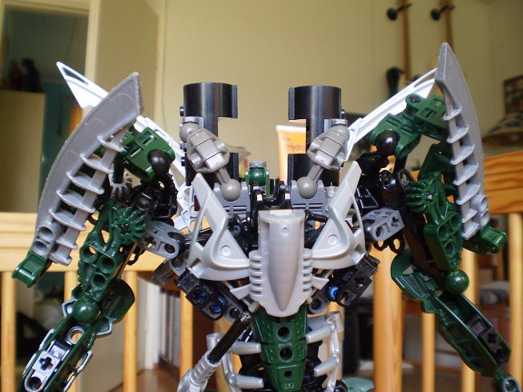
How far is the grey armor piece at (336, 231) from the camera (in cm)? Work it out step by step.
Endpoints: (351, 162), (355, 264)
Actual span ≈ 4.4 cm
Span in pixels = √((355 - 351)² + (264 - 162)²) = 102 px
Focal length ≈ 540 px
Distance from the camera = focal length · actual span / span in pixels = 540 · 4.4 / 102 = 23.3 cm
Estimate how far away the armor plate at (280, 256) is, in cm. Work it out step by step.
Endpoints: (280, 209), (280, 317)
Actual span ≈ 4.4 cm
Span in pixels = 317 - 209 = 108 px
Distance from the camera = focal length · actual span / span in pixels = 540 · 4.4 / 108 = 22.0 cm
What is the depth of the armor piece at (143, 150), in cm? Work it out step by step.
Endpoints: (129, 129), (169, 165)
Actual span ≈ 2.5 cm
Span in pixels = √((169 - 129)² + (165 - 129)²) = 54 px
Distance from the camera = focal length · actual span / span in pixels = 540 · 2.5 / 54 = 25.0 cm
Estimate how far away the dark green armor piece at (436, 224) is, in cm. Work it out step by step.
Endpoints: (416, 180), (457, 268)
Actual span ≈ 4.3 cm
Span in pixels = √((457 - 416)² + (268 - 180)²) = 97 px
Distance from the camera = focal length · actual span / span in pixels = 540 · 4.3 / 97 = 23.9 cm
